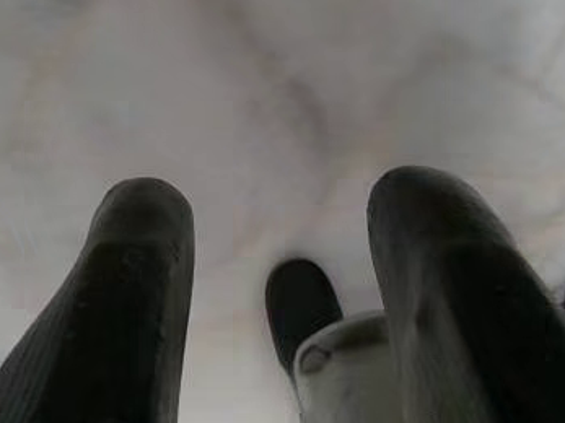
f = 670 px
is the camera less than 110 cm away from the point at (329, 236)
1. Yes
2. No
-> 1.
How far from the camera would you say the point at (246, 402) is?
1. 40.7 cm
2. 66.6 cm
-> 2.
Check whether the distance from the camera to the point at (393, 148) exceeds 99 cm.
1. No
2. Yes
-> 1.
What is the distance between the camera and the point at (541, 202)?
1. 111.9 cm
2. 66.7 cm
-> 2.
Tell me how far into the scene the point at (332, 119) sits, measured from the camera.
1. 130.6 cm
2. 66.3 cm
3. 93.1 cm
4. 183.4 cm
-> 2.
